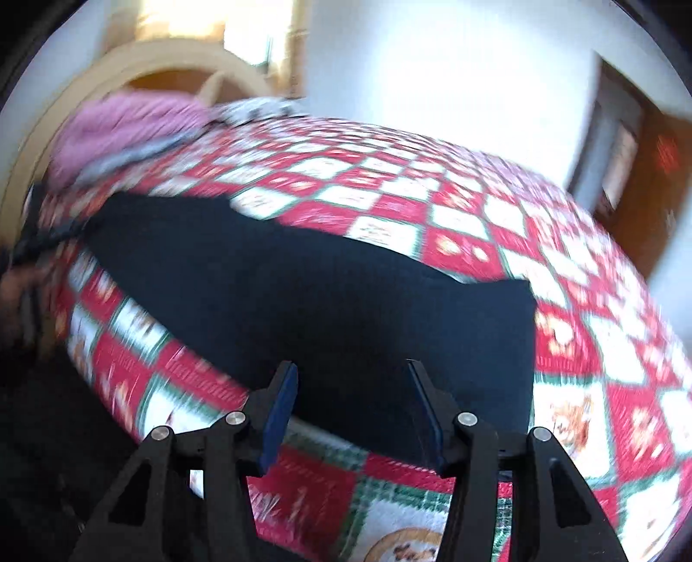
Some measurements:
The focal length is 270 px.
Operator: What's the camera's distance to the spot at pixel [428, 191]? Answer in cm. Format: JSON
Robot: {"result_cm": 44.5}
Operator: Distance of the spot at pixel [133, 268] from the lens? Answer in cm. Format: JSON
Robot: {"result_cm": 21.6}
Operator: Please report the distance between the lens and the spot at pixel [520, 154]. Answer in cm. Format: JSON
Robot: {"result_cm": 170.2}
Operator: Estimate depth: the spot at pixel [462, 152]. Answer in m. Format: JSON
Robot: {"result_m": 0.949}
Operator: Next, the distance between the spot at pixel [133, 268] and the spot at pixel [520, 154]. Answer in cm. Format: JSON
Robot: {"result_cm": 256.7}
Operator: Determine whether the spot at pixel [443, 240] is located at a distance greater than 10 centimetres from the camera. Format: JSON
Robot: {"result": true}
